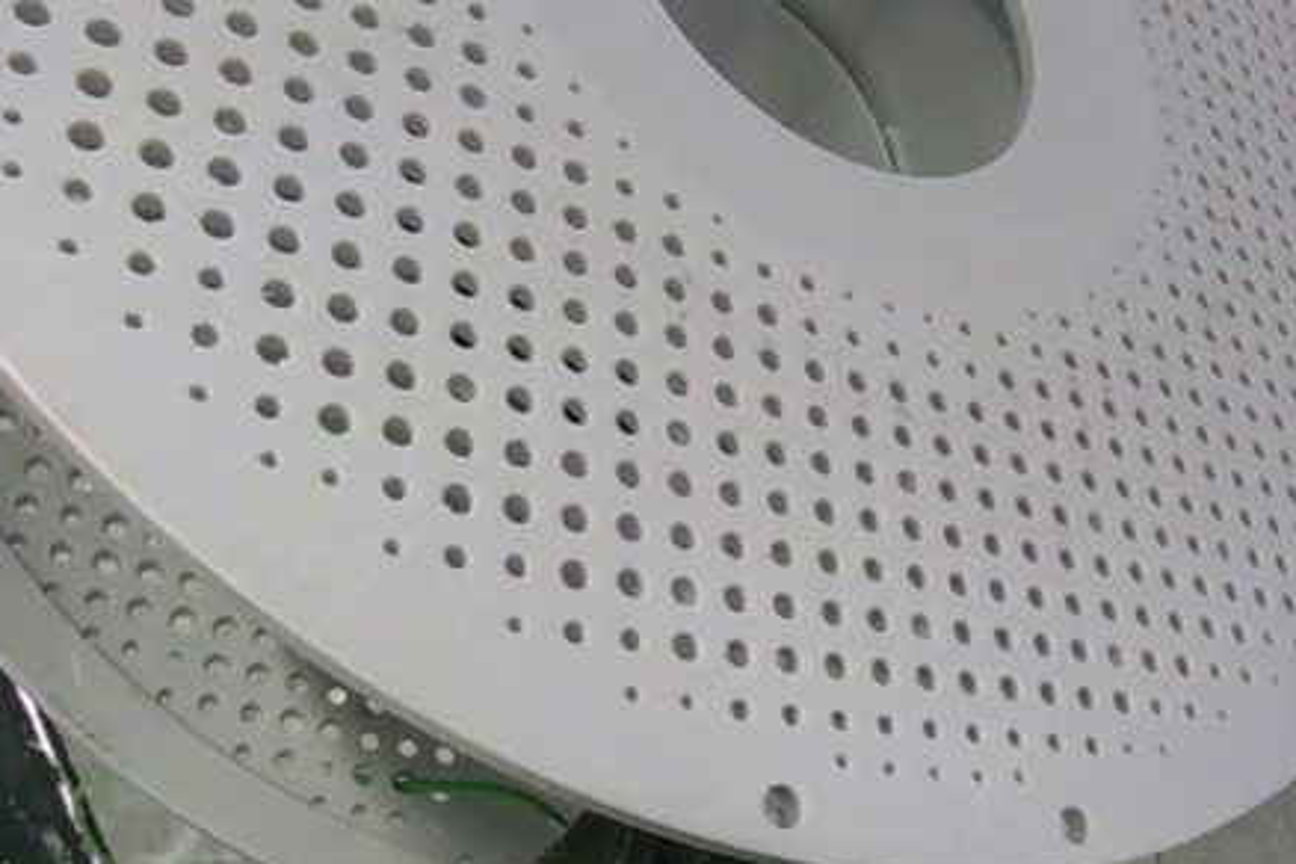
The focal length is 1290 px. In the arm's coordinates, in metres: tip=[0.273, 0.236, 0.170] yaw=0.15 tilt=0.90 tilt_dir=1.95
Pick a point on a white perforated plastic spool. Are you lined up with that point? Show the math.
White perforated plastic spool: at (853, 498)
Spot straight below the gripper: (900, 685)
Gap right in the picture ≈ 0.026 m (measured in the arm's xy plane; from this camera angle, the point appears left of the landing spot)
Gap up in the picture ≈ 0.029 m
Picture right, in the arm's axes = (cos(yaw), sin(yaw)) = (cos(0.15), sin(0.15)) = (0.989, 0.149)
Picture up, in the arm's axes = (-sin(yaw), cos(yaw)) = (-0.149, 0.989)
Move = gap right * picture right + gap up * picture up = 0.026 * (0.989, 0.149) + 0.029 * (-0.149, 0.989) = (0.021, 0.033) m
Target = tip + move = (0.273, 0.236) + (0.021, 0.033) = (0.294, 0.269) m
Length of the move = sqrt(0.021^2 + 0.033^2) = 0.039 m
Lined up (within 0.02 m)? 0.039 >= 0.02, so no
